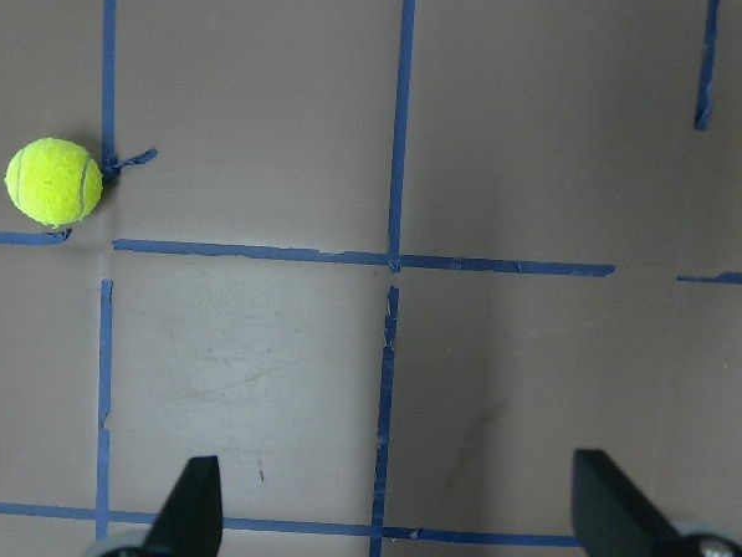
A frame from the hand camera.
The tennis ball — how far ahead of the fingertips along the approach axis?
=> 26.6 centimetres
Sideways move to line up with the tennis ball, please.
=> Left by 22.8 centimetres
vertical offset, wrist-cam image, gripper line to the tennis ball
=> Up by 8.7 centimetres
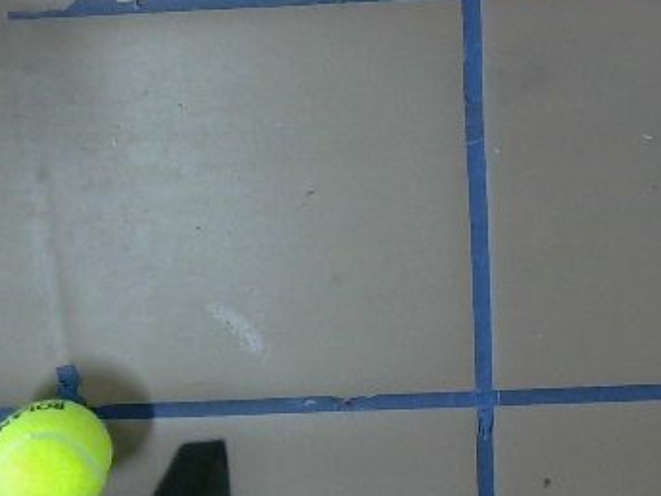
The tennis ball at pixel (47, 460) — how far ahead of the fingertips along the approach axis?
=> 30.0 centimetres
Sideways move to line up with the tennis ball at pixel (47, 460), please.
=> Left by 21.6 centimetres
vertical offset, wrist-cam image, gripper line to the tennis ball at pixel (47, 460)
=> Down by 15.0 centimetres
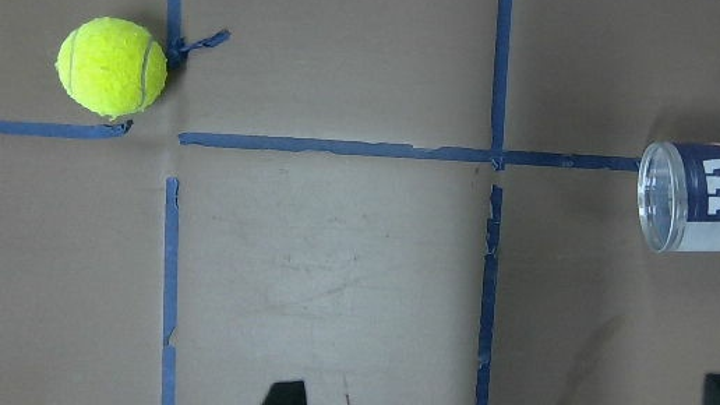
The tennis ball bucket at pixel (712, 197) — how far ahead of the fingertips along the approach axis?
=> 24.4 centimetres
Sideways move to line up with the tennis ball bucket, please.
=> Right by 14.8 centimetres
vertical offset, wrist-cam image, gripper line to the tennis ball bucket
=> Up by 0.8 centimetres
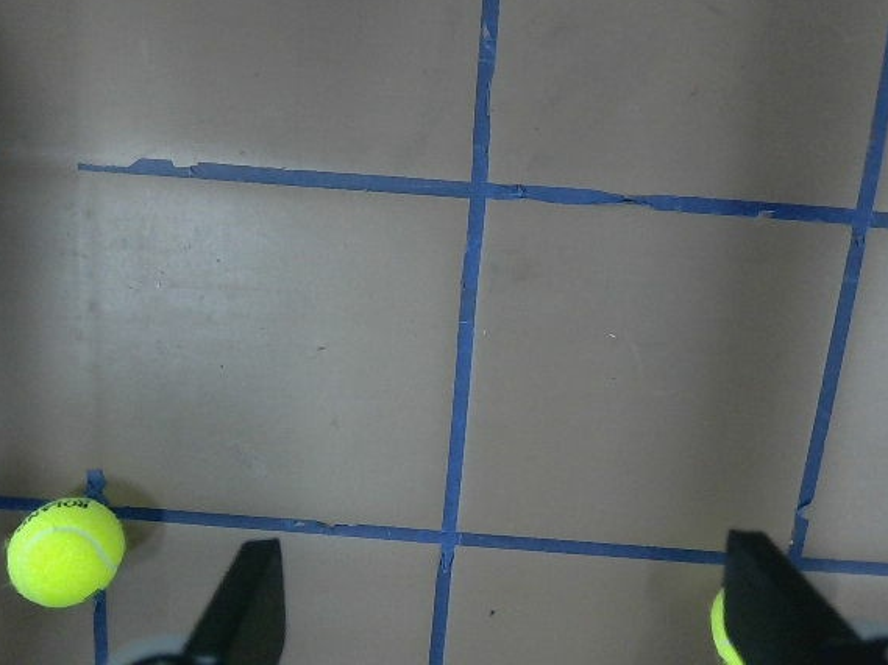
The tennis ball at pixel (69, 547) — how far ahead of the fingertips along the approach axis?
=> 27.4 centimetres
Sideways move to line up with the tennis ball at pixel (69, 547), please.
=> Left by 24.5 centimetres
